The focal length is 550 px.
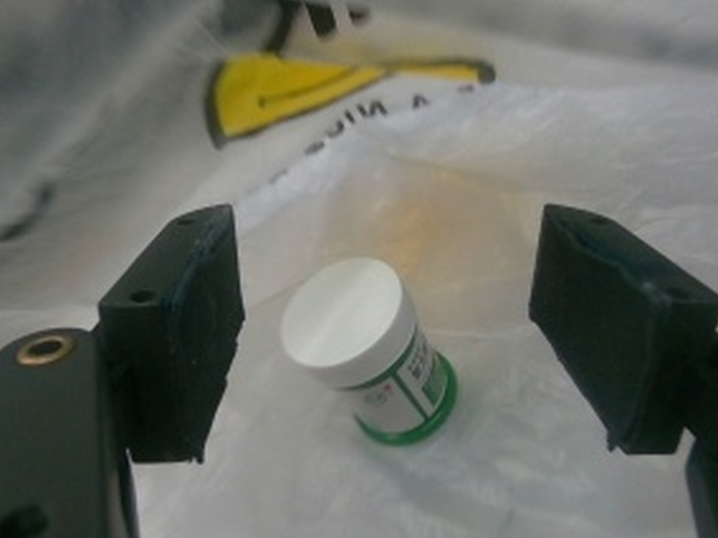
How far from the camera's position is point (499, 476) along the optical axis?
0.165 metres

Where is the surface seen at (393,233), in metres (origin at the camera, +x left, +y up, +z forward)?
(-0.016, 0.016, 0.258)

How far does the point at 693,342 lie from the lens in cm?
7.6

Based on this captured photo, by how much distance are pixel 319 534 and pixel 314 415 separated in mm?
45

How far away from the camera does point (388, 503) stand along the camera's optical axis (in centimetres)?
17.4

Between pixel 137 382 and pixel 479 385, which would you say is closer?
pixel 137 382

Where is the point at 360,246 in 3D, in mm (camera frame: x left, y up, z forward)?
(-1, 11, 261)

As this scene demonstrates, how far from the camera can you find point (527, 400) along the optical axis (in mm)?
177

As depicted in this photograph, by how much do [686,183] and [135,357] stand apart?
206 mm

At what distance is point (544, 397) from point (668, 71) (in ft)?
0.564

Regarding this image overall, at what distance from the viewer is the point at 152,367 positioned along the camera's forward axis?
0.260 feet

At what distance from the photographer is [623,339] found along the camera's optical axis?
8.5 cm

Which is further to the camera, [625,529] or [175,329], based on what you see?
[625,529]

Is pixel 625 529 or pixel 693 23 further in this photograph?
pixel 693 23

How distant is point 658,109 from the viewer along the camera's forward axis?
0.779ft

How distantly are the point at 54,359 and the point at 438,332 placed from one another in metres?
0.156

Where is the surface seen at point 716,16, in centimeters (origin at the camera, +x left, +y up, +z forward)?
(-16.9, 12.0, 26.0)

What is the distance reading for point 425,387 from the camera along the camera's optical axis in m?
0.174

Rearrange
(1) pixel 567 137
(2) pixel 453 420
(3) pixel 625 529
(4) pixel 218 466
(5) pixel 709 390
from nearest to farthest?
(5) pixel 709 390
(3) pixel 625 529
(2) pixel 453 420
(4) pixel 218 466
(1) pixel 567 137

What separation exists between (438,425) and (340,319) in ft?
0.178

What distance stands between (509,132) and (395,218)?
0.071 meters

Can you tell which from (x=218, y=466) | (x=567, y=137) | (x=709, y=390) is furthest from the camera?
(x=567, y=137)

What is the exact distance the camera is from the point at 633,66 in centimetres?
26.3
